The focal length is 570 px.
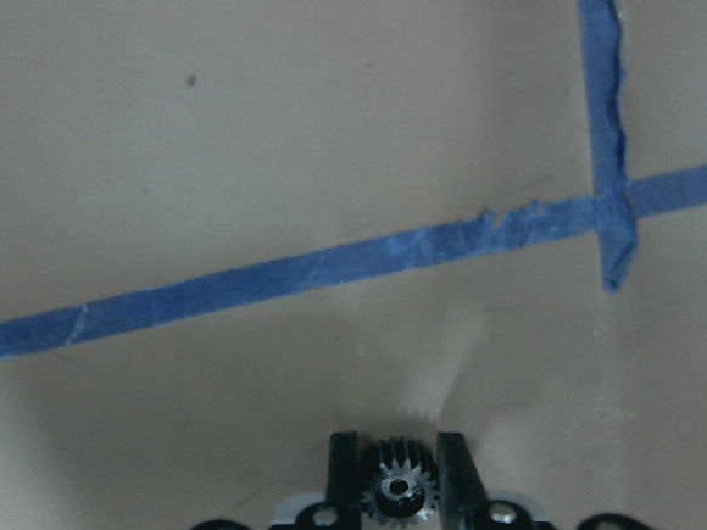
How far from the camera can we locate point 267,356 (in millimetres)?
151

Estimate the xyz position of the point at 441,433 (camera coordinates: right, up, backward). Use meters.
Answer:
(0.025, -0.047, -0.157)

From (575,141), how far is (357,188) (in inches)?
2.12

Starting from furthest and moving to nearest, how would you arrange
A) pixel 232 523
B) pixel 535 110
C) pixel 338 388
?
pixel 338 388 > pixel 535 110 > pixel 232 523

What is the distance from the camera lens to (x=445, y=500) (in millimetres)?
134

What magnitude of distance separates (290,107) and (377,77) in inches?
0.84

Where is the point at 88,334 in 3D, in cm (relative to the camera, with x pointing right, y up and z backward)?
(-7.0, -1.8, -14.8)

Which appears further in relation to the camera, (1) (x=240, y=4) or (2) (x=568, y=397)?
(2) (x=568, y=397)

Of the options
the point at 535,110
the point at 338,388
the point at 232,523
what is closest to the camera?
the point at 232,523

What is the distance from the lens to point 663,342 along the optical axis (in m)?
0.152

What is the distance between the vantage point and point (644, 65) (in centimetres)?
13.1

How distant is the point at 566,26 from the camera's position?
0.422 feet

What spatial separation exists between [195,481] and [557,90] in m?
0.142

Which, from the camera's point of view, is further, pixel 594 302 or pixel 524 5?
pixel 594 302

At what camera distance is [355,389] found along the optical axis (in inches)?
6.08

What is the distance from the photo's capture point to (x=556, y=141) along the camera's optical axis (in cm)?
13.6

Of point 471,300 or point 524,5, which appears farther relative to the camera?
point 471,300

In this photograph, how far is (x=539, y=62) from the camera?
13.1 centimetres

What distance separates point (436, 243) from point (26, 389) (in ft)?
0.383

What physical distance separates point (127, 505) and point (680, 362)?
16.1cm

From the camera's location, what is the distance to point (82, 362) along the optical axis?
151mm

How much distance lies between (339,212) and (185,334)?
5.2cm

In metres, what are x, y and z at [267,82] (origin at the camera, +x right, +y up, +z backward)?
(-0.020, 0.042, -0.131)
